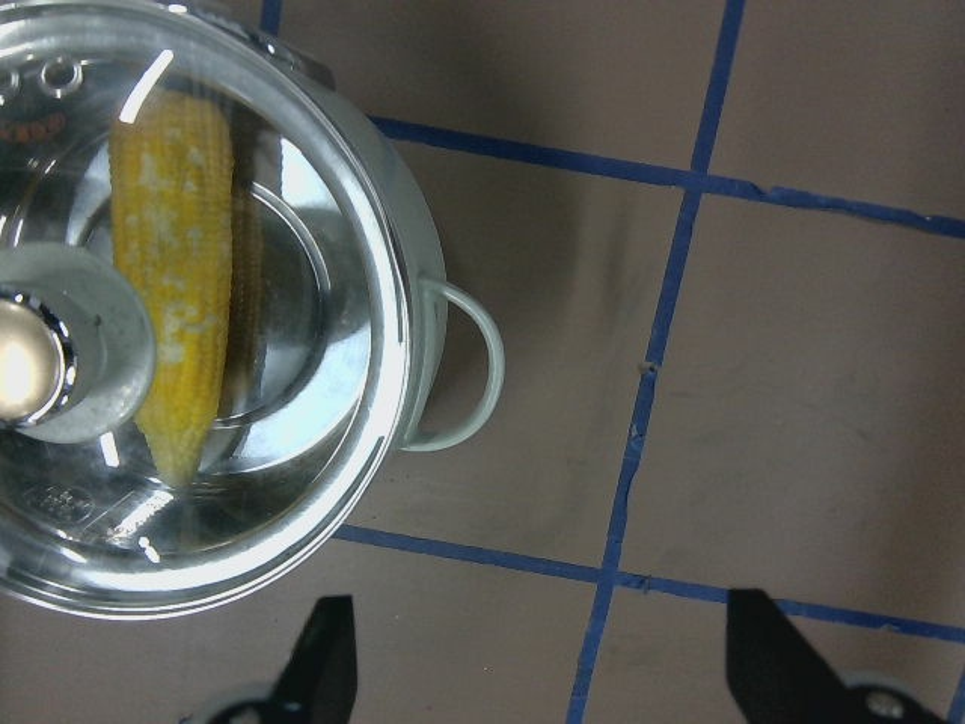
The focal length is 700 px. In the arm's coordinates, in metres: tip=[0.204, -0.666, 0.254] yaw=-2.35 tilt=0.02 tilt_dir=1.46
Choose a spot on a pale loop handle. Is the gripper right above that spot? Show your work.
Pale loop handle: pixel (424, 441)
Where the gripper would land: (515, 415)
Offset right in the image ≈ -0.040 m
Offset up in the image ≈ 0.013 m (measured parallel to the ground, though from here the point appears below the landing spot)
Image right, in the arm's axes = (cos(yaw), sin(yaw)) = (cos(-2.35), sin(-2.35)) = (-0.703, -0.711)
Image up, in the arm's axes = (-sin(yaw), cos(yaw)) = (0.711, -0.703)
Move = offset right × image right + offset up × image up = -0.040 × (-0.703, -0.711) + 0.013 × (0.711, -0.703) = (0.037, 0.019) m
Goal = tip + move = (0.204, -0.666) + (0.037, 0.019) = (0.241, -0.647) m
Distance to move = √(0.037² + 0.019²) = 0.042 m
Lined up (within 0.02 m)? 0.042 ≥ 0.02, so no
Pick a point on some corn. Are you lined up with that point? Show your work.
Corn: pixel (172, 162)
Where the gripper would land: (515, 415)
Offset right in the image ≈ -0.146 m
Offset up in the image ≈ 0.131 m
Image right, in the arm's axes = (cos(yaw), sin(yaw)) = (cos(-2.35), sin(-2.35)) = (-0.703, -0.711)
Image up, in the arm's axes = (-sin(yaw), cos(yaw)) = (0.711, -0.703)
Move = offset right × image right + offset up × image up = -0.146 × (-0.703, -0.711) + 0.131 × (0.711, -0.703) = (0.196, 0.012) m
Goal = tip + move = (0.204, -0.666) + (0.196, 0.012) = (0.400, -0.654) m
Distance to move = √(0.196² + 0.012²) = 0.196 m
Lined up (within 0.02 m)? 0.196 ≥ 0.02, so no
